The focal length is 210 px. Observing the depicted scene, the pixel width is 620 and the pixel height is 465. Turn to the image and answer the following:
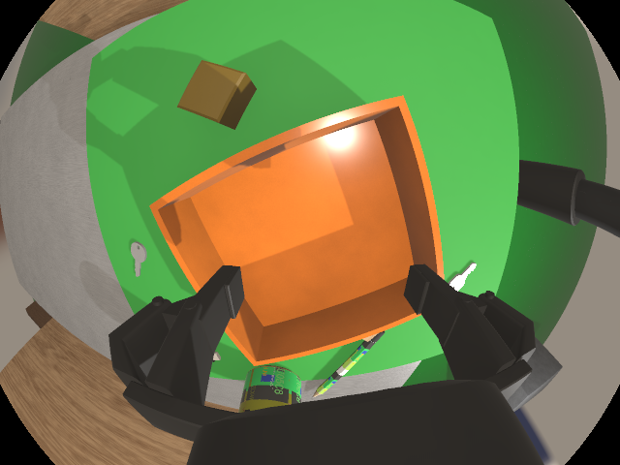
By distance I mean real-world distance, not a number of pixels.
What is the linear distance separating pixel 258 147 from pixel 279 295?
12.0cm

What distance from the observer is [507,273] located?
1.126 meters

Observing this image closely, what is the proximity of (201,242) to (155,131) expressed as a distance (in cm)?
10.0

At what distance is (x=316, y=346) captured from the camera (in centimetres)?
13.9

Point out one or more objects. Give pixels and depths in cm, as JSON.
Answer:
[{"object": "tray", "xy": [312, 231], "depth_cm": 15.4}, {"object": "pencil", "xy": [348, 364], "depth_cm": 19.5}, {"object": "key", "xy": [461, 277], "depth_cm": 17.3}, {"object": "cube", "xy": [218, 93], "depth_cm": 9.5}]

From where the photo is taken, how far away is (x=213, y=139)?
0.133 meters

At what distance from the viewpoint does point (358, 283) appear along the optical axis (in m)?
0.169

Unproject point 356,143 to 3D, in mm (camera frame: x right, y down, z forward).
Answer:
(31, -60, 135)

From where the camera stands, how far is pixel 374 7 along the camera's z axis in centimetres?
9.8

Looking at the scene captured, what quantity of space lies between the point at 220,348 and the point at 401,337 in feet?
0.645

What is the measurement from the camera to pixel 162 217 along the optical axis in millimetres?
105

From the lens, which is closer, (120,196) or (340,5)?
(340,5)

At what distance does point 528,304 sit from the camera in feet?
4.231

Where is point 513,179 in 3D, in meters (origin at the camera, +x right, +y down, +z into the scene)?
(0.209, -0.054, 0.145)

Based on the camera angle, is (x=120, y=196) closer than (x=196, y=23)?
No

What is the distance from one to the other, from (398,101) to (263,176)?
9.7 centimetres

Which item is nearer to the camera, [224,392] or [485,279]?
[485,279]

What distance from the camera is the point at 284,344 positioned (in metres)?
0.152
